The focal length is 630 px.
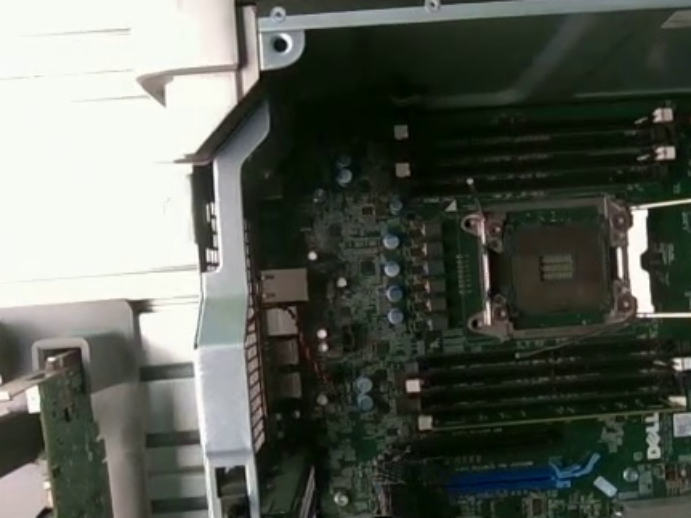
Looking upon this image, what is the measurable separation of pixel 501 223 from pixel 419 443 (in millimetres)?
130

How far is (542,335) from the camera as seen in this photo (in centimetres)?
34.6

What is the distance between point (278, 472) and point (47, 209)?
21.1 centimetres

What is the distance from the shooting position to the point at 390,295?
1.134ft

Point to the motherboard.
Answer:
(573, 380)

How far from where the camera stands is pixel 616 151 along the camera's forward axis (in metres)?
0.347

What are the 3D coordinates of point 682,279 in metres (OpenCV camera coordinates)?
(0.191, 0.012, 0.347)

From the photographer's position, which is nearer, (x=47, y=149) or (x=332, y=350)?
(x=332, y=350)

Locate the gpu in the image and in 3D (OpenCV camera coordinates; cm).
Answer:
[77,488], at (-13.2, 11.3, 31.0)

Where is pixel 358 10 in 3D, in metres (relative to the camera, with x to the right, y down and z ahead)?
(0.004, -0.080, 0.207)

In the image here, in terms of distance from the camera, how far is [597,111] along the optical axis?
1.140 ft

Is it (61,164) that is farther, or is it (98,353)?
(61,164)

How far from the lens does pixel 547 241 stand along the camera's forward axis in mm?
348

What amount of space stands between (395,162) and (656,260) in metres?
0.157

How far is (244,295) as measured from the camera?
0.218 m

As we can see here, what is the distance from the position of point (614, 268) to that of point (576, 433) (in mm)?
95

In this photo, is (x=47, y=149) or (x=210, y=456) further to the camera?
(x=47, y=149)

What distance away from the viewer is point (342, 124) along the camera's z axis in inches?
13.91

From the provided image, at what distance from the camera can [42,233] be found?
37.9 centimetres
